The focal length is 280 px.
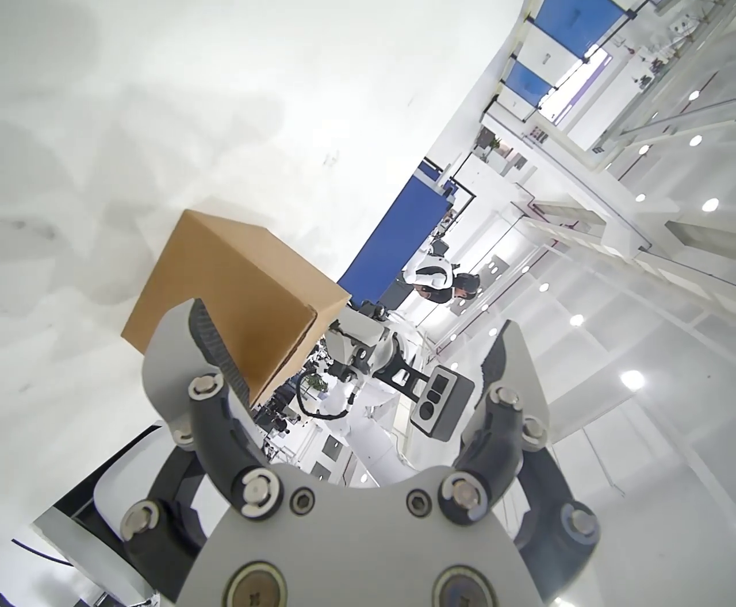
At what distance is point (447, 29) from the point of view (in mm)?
228

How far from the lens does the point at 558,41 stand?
11.104 ft

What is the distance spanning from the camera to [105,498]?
30.9 centimetres

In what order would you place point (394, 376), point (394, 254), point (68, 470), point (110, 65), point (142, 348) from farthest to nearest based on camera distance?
point (394, 254), point (394, 376), point (68, 470), point (142, 348), point (110, 65)

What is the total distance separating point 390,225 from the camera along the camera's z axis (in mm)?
1151

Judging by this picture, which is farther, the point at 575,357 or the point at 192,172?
the point at 575,357

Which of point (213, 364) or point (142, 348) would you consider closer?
point (213, 364)

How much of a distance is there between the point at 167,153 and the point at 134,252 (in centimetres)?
4.6

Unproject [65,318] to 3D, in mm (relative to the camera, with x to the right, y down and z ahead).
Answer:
(-121, 3, 106)

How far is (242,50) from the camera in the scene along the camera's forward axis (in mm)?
95

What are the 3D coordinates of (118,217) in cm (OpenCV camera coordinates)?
(-9.1, -3.6, 9.9)

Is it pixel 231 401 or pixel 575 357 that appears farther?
pixel 575 357

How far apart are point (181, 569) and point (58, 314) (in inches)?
4.22

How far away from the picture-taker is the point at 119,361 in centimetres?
15.8

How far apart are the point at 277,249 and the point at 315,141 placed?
0.079 metres

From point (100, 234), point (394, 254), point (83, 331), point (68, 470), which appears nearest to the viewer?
point (100, 234)

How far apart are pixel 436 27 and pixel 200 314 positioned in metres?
0.284

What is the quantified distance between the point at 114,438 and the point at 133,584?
25.4 centimetres

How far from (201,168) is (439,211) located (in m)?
1.074

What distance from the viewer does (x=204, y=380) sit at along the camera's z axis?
75 mm

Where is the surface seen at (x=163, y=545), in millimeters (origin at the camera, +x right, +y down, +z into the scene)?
(-48, 58, 63)

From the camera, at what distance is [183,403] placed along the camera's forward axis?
0.075 m

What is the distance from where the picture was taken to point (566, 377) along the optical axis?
7403mm
